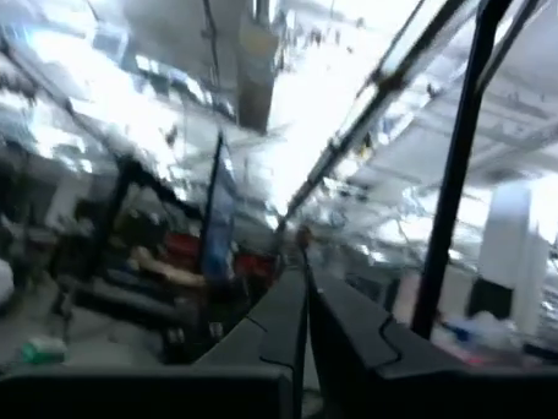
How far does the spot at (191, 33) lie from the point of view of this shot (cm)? 283.3
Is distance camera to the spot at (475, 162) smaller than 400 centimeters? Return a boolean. True
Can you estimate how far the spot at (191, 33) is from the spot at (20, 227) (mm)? 2632
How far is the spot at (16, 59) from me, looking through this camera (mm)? 3430
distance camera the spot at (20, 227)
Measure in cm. 386.5
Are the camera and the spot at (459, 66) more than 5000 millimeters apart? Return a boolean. False
